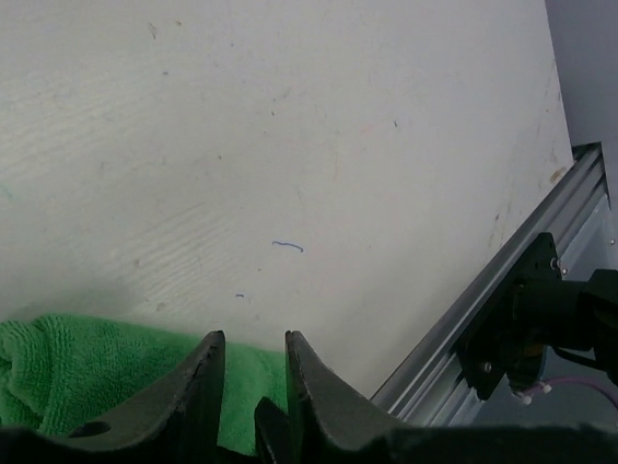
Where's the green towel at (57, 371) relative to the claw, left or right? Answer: Left.
